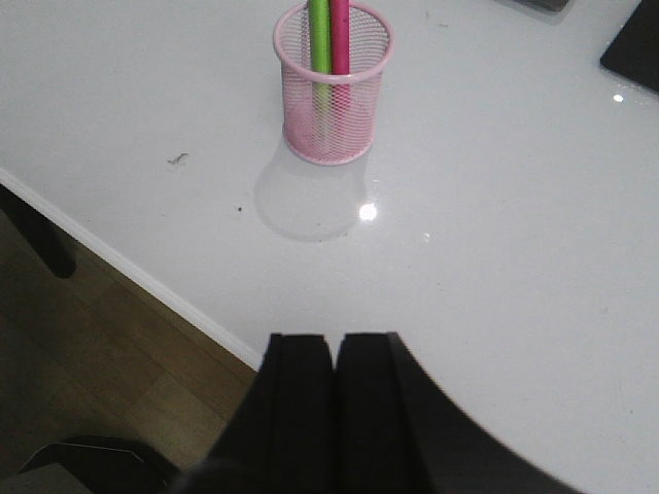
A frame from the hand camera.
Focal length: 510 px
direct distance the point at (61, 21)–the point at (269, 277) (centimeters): 36
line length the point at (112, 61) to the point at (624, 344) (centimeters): 50
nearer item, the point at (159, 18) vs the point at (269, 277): point at (269, 277)
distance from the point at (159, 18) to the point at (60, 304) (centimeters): 89
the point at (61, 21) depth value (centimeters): 52
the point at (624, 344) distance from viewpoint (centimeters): 37
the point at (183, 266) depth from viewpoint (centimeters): 38
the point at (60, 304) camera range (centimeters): 119
